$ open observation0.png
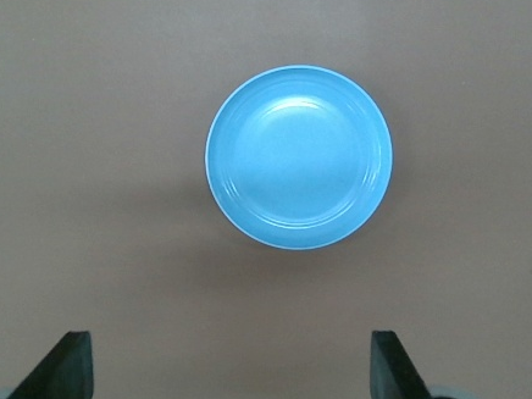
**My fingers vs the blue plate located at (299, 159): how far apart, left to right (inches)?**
Right: 2.0 inches.

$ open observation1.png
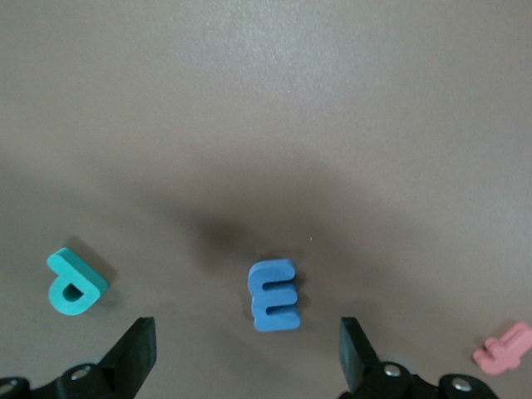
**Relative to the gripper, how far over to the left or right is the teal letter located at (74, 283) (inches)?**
Left: 3.5 inches.

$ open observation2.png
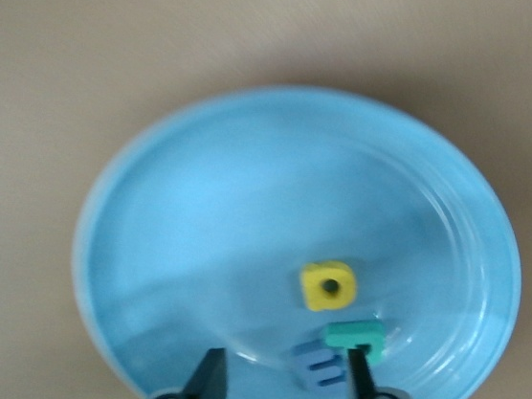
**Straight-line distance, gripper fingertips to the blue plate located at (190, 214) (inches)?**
~3.2 inches.

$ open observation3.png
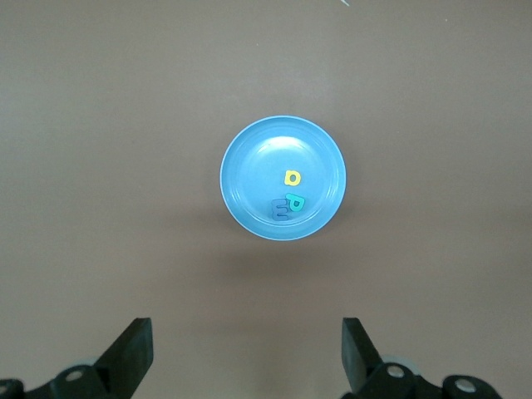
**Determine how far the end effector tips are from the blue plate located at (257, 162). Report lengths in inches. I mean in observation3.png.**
~14.9 inches.

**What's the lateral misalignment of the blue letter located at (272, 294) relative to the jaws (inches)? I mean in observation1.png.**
Right: 0.5 inches.

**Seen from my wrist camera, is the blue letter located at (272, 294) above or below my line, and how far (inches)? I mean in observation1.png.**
Up: 0.6 inches.

